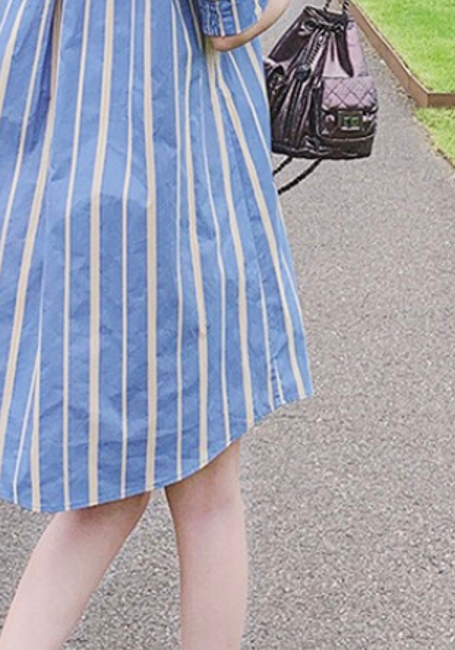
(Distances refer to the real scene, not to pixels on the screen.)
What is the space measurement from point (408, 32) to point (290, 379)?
944cm

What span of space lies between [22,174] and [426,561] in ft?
5.91

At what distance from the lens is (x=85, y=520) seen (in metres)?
2.76

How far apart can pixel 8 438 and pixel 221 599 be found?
0.46 meters

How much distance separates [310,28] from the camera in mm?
3153

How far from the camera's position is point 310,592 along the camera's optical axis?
392cm

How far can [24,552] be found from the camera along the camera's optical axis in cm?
412

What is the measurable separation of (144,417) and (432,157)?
614 centimetres

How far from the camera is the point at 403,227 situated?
735 centimetres

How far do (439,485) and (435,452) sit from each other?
245 mm

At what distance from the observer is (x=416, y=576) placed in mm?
4001

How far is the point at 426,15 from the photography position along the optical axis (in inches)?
506

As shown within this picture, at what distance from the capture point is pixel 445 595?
3907mm

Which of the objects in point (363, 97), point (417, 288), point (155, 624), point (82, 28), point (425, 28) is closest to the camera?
point (82, 28)

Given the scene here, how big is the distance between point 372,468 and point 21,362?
2120 millimetres

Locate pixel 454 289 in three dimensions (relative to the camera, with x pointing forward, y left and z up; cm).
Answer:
(638, -83, 13)

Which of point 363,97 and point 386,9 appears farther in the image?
point 386,9

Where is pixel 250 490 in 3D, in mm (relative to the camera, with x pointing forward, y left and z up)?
(4522, -60, -426)

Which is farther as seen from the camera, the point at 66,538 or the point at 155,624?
the point at 155,624

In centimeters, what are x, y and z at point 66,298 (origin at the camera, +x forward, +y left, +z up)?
(262, 24, 4)

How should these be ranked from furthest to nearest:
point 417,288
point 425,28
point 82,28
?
point 425,28, point 417,288, point 82,28

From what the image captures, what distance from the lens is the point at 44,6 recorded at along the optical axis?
2.61 meters
